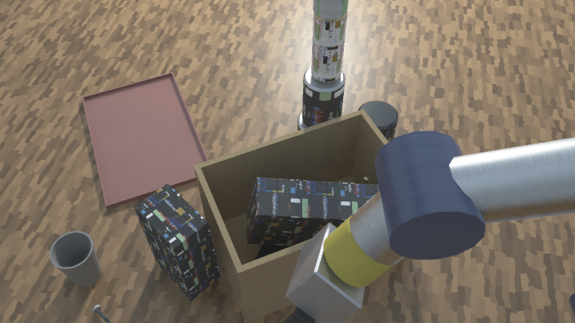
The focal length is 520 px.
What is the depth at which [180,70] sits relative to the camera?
1.201 metres

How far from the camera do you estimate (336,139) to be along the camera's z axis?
89.5 cm

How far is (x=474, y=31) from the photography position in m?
1.282

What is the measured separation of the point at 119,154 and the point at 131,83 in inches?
8.04

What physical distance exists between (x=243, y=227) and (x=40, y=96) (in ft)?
1.953

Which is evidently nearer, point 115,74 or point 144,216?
point 144,216

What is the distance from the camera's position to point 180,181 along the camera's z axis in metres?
0.983

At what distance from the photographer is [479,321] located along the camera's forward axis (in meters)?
0.827

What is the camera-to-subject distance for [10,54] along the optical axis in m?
1.245

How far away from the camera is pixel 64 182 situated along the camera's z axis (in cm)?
99.6

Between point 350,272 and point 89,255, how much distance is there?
47.8 cm

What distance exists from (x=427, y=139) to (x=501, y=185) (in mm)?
73

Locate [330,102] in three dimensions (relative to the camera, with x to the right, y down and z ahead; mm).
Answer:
(75, -104, 919)

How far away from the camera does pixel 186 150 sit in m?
1.043

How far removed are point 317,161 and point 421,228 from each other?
1.602 ft

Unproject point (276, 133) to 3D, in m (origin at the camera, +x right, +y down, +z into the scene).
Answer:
(-0.023, -0.058, 1.075)

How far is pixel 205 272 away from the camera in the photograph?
2.692 feet

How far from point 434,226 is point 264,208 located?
341 millimetres

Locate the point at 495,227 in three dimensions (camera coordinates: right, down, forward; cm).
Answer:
(36.2, 11.6, 93.3)
